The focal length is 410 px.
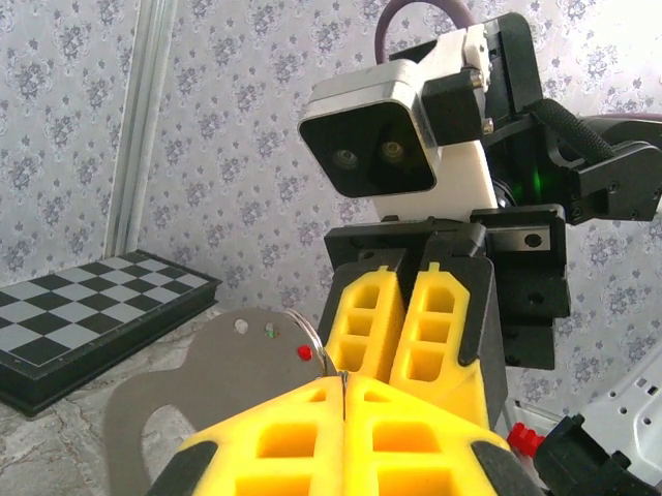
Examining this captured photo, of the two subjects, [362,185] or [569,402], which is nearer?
[362,185]

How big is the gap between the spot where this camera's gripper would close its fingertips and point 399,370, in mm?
37

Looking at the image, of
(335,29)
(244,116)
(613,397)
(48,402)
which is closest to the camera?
(613,397)

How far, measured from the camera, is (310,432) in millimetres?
70

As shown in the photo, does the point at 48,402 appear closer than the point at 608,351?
Yes

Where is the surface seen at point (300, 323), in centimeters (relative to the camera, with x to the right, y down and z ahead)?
(-0.9, 2.0, 10.6)

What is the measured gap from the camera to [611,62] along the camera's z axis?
580 mm

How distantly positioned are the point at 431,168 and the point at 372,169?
21 mm

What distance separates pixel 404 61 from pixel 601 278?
0.652 m

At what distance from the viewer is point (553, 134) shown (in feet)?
0.721

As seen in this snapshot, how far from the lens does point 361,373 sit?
0.129 metres

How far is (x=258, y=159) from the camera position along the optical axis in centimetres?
72.8

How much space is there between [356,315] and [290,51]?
2.120 ft

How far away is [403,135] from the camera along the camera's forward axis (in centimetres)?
13.3

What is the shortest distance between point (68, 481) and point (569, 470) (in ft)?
1.457

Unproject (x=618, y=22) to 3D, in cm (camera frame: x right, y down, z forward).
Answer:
(40.0, -32.1, 57.0)

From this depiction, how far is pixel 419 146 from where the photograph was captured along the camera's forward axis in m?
0.135

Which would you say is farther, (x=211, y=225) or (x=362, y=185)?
(x=211, y=225)

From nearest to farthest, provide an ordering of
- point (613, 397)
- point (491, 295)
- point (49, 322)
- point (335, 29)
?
point (491, 295)
point (613, 397)
point (49, 322)
point (335, 29)

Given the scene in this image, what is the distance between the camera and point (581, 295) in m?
0.647

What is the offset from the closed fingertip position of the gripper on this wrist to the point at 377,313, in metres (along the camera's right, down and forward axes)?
(0.013, -0.012, 0.050)

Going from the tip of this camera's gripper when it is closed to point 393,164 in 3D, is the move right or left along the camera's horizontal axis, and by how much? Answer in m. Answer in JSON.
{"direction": "right", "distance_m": 0.019}

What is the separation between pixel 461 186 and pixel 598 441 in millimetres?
335

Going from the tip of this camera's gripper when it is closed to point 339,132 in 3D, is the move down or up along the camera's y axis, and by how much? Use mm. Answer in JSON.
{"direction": "up", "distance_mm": 74}

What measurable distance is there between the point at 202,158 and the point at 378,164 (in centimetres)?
67.4

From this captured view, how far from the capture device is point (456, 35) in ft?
0.478

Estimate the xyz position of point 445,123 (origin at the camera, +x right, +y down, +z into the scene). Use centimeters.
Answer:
(3.7, -4.2, 13.6)
